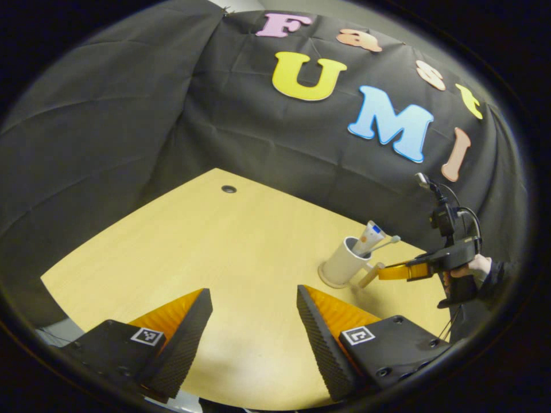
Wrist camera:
The spot at 387,299 — depth, in centimeters? Approx. 38.1 cm
Which lies at the greater depth: the spot at 161,125 or the spot at 182,282? The spot at 161,125
Which is further off, the spot at 130,269 or the spot at 299,92? The spot at 299,92
What's the length of the vector from the spot at 163,92 to the spot at 130,269, in centimeters? Approx. 97.3 cm
Say the depth of the spot at 163,92. (Unit: centimeters) Approx. 65.4 cm
